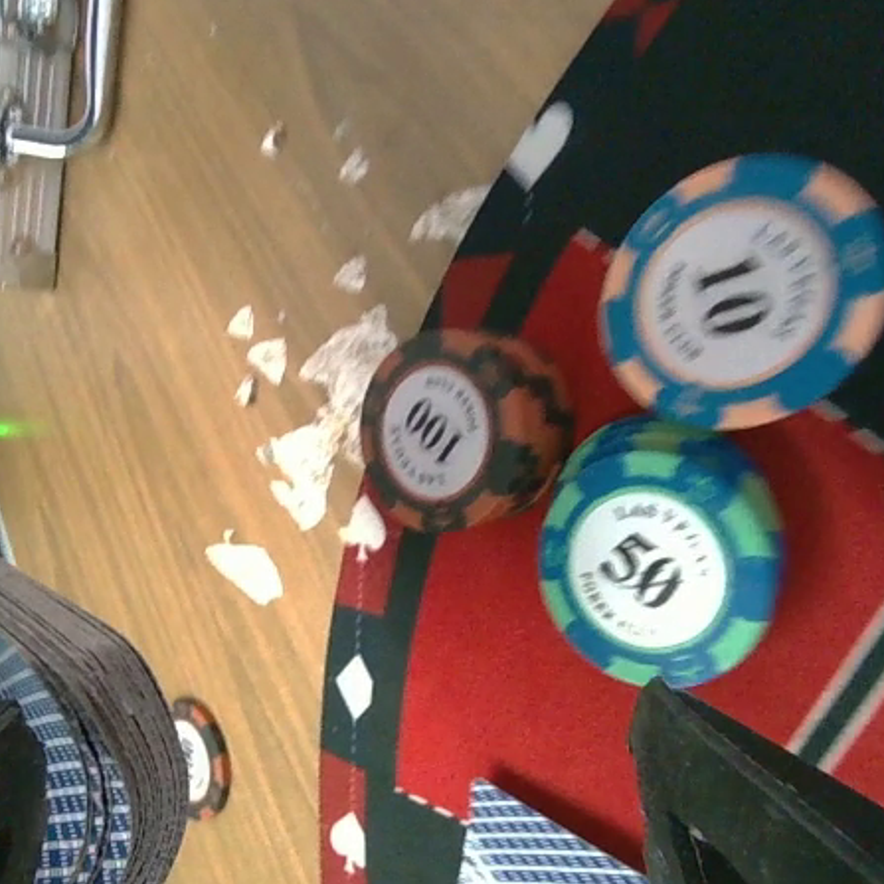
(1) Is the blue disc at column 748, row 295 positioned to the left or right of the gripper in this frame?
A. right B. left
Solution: A. right
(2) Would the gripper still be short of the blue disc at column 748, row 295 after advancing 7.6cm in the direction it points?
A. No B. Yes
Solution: A. No
